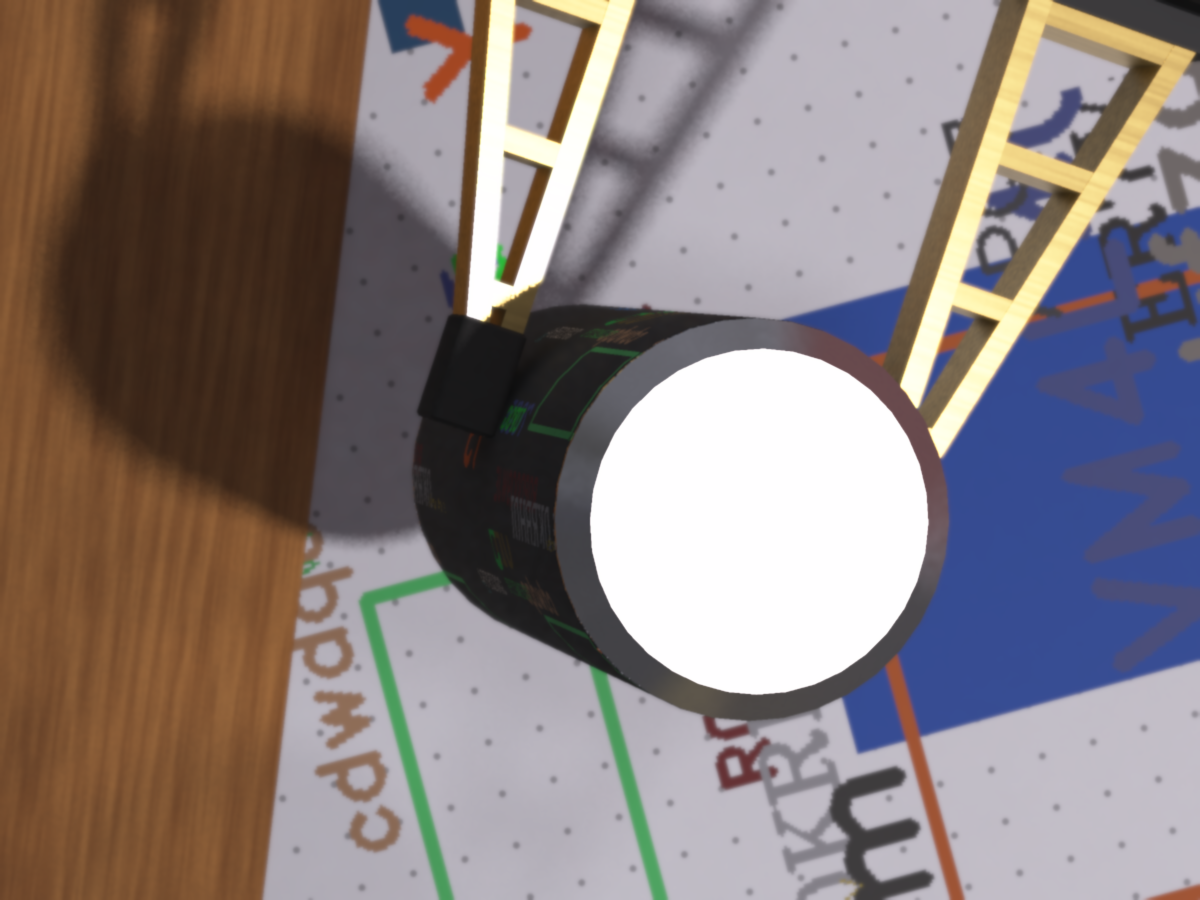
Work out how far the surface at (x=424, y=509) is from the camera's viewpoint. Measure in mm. Estimated at 739 mm.
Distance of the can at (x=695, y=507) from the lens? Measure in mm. The depth is 625 mm.
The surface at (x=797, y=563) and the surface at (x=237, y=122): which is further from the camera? That would be the surface at (x=237, y=122).
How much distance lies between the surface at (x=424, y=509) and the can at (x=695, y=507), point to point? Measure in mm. About 121 mm, straight-line.
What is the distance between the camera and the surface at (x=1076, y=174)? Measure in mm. It's about 694 mm away.
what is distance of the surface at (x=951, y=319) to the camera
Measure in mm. About 893 mm.
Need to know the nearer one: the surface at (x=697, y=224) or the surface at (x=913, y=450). Looks like the surface at (x=913, y=450).
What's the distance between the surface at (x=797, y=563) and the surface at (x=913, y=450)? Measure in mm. It comes to 21 mm.
